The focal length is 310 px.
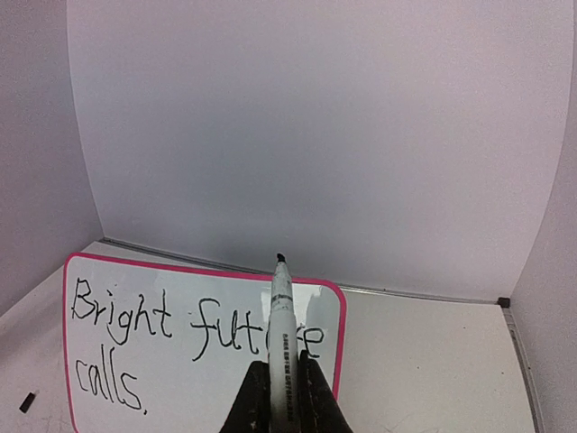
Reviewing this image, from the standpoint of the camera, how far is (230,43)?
1.694 ft

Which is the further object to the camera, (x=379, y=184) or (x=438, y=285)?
(x=438, y=285)

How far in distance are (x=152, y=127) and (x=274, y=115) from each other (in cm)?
30.5

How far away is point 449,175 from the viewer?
0.50 metres

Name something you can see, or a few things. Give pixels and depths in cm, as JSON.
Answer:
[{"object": "marker", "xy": [282, 316], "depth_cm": 10.1}]

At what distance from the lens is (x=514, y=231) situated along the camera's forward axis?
0.50 meters

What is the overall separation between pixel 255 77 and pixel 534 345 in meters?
0.73

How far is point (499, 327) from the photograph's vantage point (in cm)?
49.5

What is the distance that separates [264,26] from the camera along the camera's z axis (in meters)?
0.48

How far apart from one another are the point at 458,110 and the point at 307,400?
0.52 m

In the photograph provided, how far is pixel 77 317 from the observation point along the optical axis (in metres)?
0.32

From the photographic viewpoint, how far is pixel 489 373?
0.41 metres

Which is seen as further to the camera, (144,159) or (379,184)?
(144,159)

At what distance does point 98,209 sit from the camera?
863 millimetres

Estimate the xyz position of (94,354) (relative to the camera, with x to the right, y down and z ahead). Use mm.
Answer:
(-228, 168, 305)

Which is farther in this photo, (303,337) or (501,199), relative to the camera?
(501,199)

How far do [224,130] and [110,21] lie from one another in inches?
16.37

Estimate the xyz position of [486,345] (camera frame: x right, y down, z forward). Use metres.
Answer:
(0.383, 0.242, 0.461)
